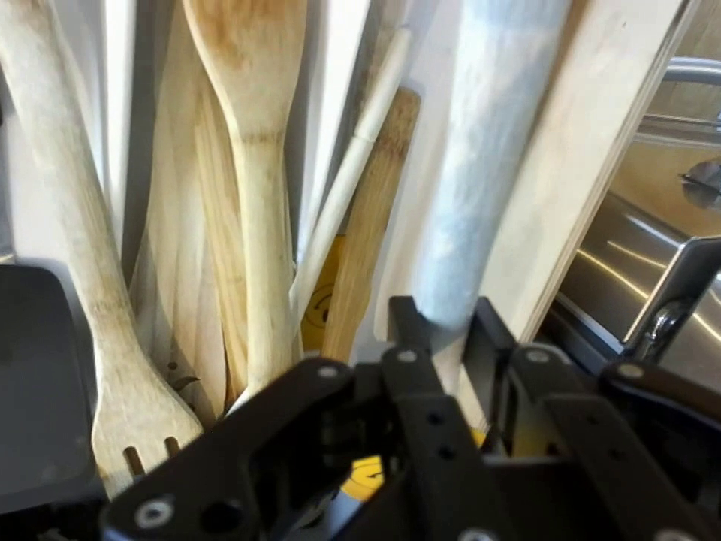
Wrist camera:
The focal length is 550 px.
What's the camera depth reading for point (358, 403)? About 0.119 m from the camera.
Give me the range from the camera to point (672, 194). Roughly 0.358 m from the viewpoint.
What depth would a depth sensor at the camera report for point (665, 382)? It's about 0.118 m away.
Taking depth into account, what's the distance between point (194, 415) and point (233, 75)? The distance is about 0.173 m.
Of the two, point (233, 75) and point (507, 483), which is closest to the camera? The closer one is point (507, 483).
Which has the larger distance to the camera, point (336, 87) or point (194, 415)? I'd go with point (194, 415).
Quick check: how far is point (672, 194) from point (336, 87)? Estimated: 0.238 m.
